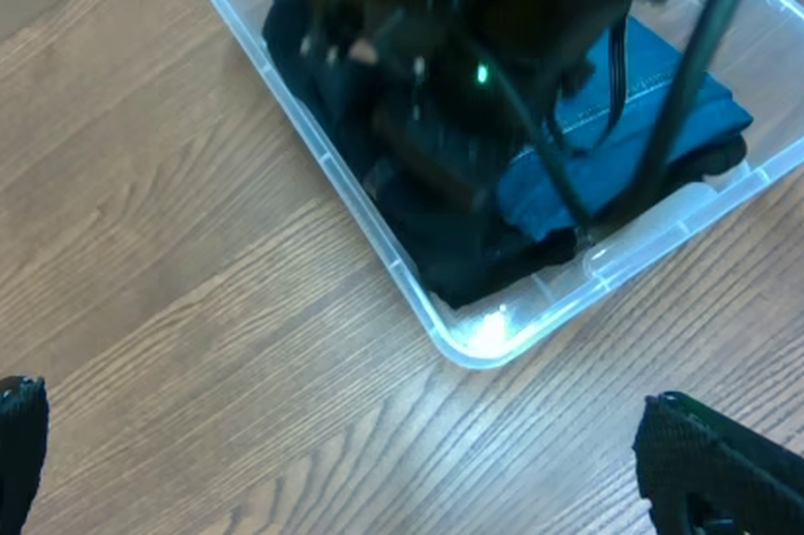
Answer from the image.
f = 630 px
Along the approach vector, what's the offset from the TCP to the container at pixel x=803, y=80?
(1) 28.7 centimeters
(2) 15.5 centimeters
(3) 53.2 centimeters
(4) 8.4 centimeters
(1) 28.7 centimeters
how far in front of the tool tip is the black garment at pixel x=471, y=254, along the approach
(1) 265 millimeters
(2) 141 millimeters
(1) 265 millimeters
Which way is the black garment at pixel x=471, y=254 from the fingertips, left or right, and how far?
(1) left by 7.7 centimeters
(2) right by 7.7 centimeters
(2) right by 7.7 centimeters
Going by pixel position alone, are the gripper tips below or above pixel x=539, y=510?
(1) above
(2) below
(1) above
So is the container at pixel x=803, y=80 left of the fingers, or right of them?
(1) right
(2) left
(1) right
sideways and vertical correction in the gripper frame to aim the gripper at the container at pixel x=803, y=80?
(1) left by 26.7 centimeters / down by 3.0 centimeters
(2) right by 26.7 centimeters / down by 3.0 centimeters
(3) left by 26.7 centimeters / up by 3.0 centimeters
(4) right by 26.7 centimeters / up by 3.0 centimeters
(2) right by 26.7 centimeters / down by 3.0 centimeters
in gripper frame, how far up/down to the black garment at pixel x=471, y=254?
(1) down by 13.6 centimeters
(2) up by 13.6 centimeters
(1) down by 13.6 centimeters
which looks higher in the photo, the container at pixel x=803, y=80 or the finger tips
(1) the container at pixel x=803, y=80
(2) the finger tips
(1) the container at pixel x=803, y=80
